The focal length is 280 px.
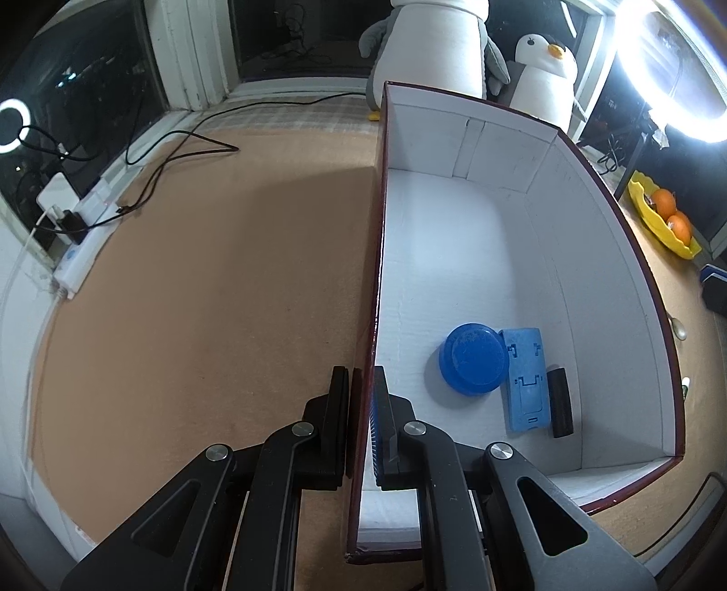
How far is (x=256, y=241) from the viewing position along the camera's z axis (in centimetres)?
22.7

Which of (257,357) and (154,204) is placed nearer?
(257,357)

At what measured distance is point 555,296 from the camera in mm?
211

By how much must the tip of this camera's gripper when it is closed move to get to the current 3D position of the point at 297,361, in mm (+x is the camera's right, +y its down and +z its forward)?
(-40, 4, 50)

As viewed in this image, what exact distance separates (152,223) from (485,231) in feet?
1.154

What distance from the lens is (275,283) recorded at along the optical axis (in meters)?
0.208

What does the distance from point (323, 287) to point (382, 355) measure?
68 mm

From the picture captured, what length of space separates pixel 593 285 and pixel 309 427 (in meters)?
0.231

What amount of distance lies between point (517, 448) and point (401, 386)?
0.321 ft

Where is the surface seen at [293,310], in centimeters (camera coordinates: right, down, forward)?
(-4.7, 0.6, 19.8)

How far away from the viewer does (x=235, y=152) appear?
0.990ft

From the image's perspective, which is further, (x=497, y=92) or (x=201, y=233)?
(x=497, y=92)

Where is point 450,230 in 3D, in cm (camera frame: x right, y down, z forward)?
(8.4, -6.6, 23.9)

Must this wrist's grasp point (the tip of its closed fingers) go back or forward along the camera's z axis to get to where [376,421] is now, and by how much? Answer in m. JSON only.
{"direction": "back", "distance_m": 0.049}

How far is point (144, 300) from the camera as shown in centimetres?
19.7

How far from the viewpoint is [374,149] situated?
300 mm

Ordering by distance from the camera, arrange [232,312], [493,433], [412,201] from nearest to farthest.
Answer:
[493,433] < [232,312] < [412,201]

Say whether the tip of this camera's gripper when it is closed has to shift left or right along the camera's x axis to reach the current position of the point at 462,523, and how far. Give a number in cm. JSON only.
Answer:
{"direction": "right", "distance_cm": 2.3}

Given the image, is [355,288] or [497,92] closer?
[355,288]

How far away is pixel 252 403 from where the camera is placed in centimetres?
16.5

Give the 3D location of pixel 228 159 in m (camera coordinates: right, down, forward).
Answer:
(-0.165, -0.182, 0.293)

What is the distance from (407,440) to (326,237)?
0.188 m

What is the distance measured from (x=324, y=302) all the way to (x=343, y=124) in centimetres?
28.2

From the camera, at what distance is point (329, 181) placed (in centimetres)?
26.7

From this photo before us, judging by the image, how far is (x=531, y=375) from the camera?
0.170 meters

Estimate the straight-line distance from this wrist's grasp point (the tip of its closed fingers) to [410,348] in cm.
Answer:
6.6

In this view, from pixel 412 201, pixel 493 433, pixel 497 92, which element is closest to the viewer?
pixel 493 433
